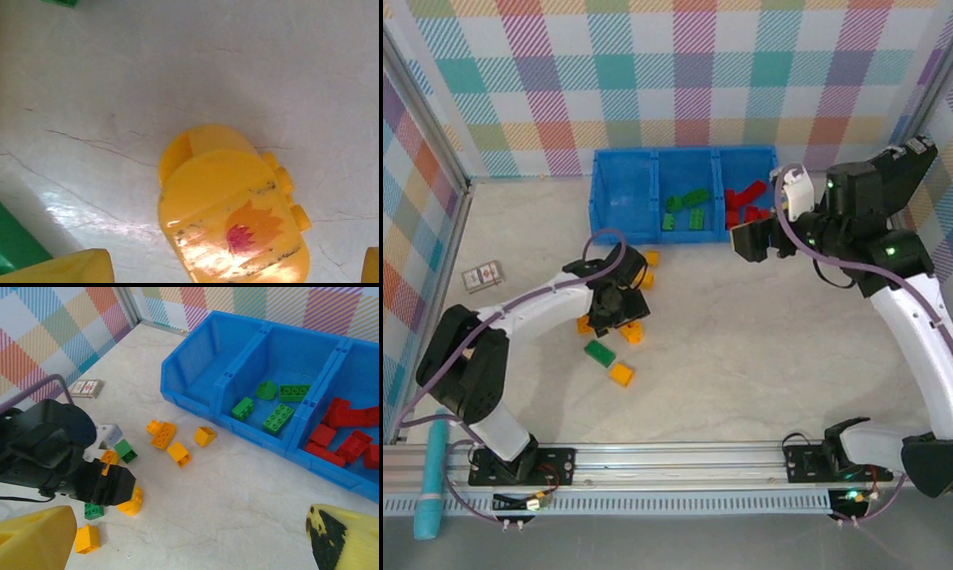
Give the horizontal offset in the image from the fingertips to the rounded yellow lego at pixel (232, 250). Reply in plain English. I'd say 0.1 cm to the left.
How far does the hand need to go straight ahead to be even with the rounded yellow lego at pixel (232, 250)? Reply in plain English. The rounded yellow lego at pixel (232, 250): 2.0 cm.
